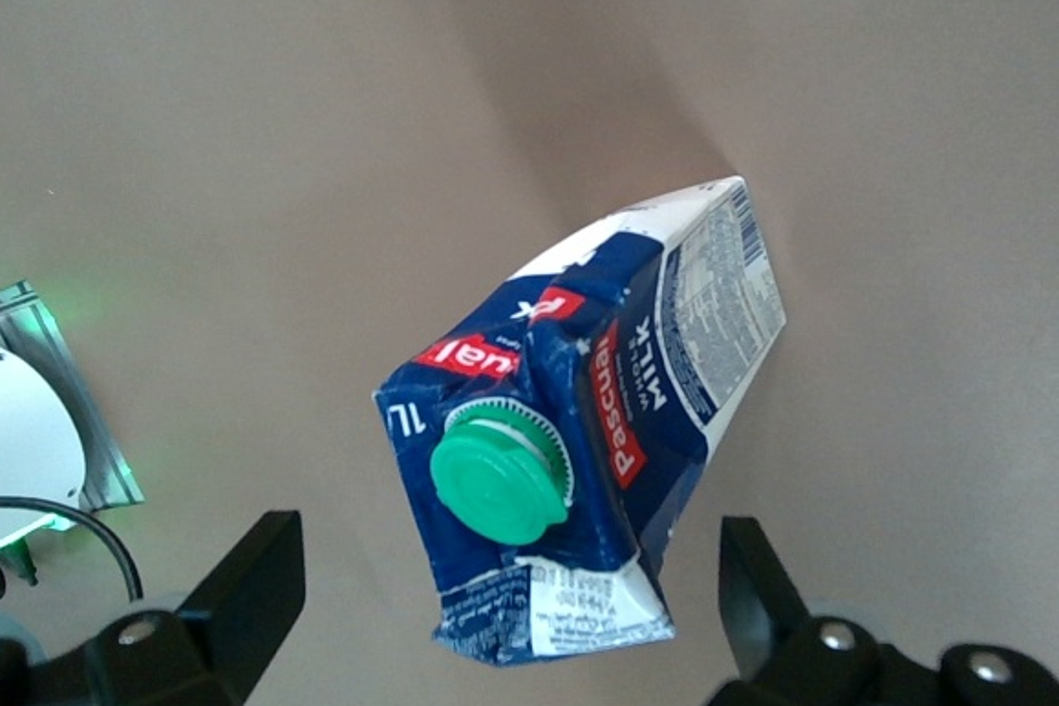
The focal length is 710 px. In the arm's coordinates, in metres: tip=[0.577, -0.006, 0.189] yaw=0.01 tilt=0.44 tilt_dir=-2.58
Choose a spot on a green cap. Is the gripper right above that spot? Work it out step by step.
Green cap: pixel (502, 474)
Spot straight below the gripper: (519, 533)
Error right in the image ≈ 0.001 m
Error up in the image ≈ 0.023 m
Image right, in the arm's axes = (cos(yaw), sin(yaw)) = (cos(0.01), sin(0.01)) = (1.000, 0.010)
Image up, in the arm's axes = (-sin(yaw), cos(yaw)) = (-0.010, 1.000)
Move = error right × image right + error up × image up = 0.001 × (1.000, 0.010) + 0.023 × (-0.010, 1.000) = (0.001, 0.023) m
Target = tip + move = (0.577, -0.006) + (0.001, 0.023) = (0.578, 0.017) m
Length of the move = √(0.001² + 0.023²) = 0.023 m
Lined up (within 0.02 m)? 0.023 ≥ 0.02, so no
